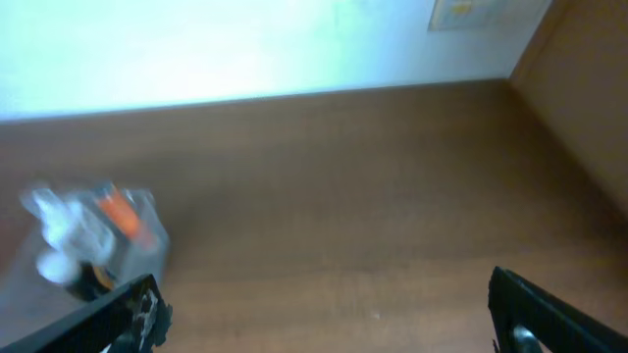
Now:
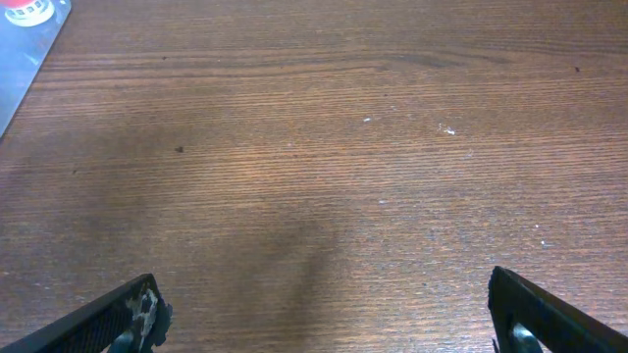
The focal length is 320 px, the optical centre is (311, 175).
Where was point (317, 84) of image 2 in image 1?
[306, 288]
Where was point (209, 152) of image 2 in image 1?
[251, 336]
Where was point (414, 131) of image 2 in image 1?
[357, 317]
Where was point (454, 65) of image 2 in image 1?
[379, 270]
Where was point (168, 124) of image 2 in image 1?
[227, 318]
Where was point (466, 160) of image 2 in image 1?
[383, 334]
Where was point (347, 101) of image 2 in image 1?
[322, 298]
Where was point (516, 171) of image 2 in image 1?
[409, 340]
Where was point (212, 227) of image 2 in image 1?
out of view
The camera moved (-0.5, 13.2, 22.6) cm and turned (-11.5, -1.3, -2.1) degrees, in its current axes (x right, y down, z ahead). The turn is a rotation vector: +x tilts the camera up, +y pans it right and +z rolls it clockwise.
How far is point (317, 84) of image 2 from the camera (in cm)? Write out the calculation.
Same point in image 1: (306, 288)
Lens distortion: small
Corrected for the turn = (306, 288) rotated by (11.5, 1.3, 2.1) degrees = (311, 220)
Parallax in y = 220 − 84 = 136 px
Pixels from centre = 220 − 175 = 45 px
Depth = (focal length × move down − pixels from centre × move ahead) / parallax = (320 × 13.2 − 45 × 22.6) / 136 = (4224 − 1017) / 136 = 3207 / 136 = 23.6 cm
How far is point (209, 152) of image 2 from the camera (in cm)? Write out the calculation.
Same point in image 1: (251, 336)
Lens distortion: small
Corrected for the turn = (251, 336) rotated by (11.5, 1.3, 2.1) degrees = (258, 260)
Parallax in y = 260 − 152 = 108 px
Pixels from centre = 260 − 175 = 85 px
Depth = (focal length × move down − pixels from centre × move ahead) / parallax = (320 × 13.2 − 85 × 22.6) / 108 = (4224 − 1921) / 108 = 2303 / 108 = 21.3 cm
